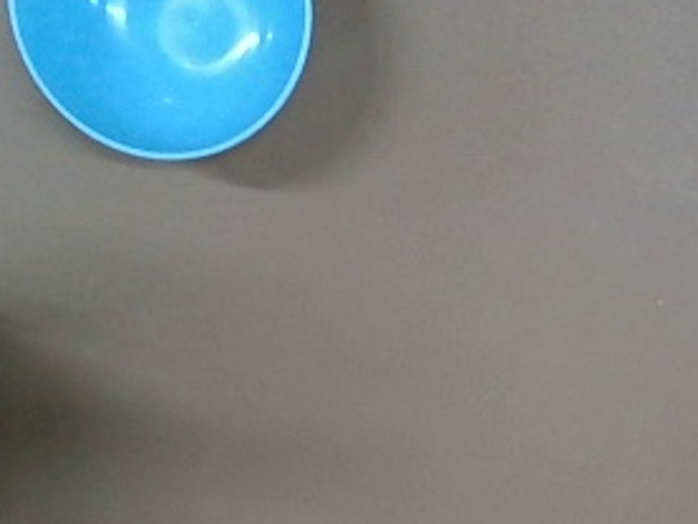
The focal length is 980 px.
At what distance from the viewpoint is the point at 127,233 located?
1.781ft

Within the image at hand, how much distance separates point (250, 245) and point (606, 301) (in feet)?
0.625

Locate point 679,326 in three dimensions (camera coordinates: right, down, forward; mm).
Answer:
(178, 34, 508)

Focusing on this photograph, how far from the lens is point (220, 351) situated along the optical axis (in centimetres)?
54.3

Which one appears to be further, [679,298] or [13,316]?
[13,316]

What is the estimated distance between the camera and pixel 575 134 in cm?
50.6

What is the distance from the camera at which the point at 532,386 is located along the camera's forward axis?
1.712ft

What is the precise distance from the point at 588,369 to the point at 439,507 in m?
0.114

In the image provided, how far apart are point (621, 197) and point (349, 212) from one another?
143 mm

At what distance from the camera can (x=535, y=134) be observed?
0.509 meters

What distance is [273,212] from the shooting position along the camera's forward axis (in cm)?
53.2

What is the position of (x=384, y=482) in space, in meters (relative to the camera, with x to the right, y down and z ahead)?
(0.019, 0.123, 0.538)

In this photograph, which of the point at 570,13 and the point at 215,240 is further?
the point at 215,240

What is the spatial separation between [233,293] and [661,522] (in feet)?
0.879

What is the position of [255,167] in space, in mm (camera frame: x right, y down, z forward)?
(-46, -48, 530)

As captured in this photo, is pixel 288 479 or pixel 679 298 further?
pixel 288 479

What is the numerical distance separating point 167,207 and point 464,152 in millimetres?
158

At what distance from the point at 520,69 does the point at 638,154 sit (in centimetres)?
7.5

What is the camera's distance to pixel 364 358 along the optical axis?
0.533 m

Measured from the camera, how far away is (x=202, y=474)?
0.552 m

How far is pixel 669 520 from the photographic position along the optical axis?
51.9cm
